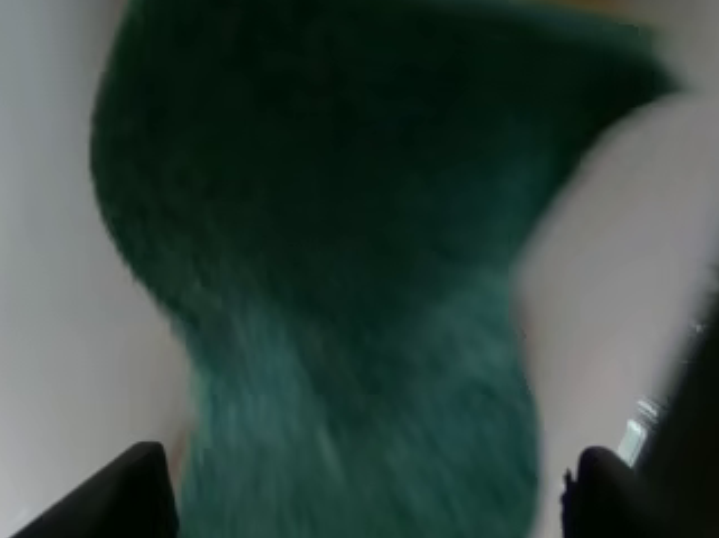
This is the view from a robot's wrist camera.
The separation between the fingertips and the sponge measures 1.9 inches.
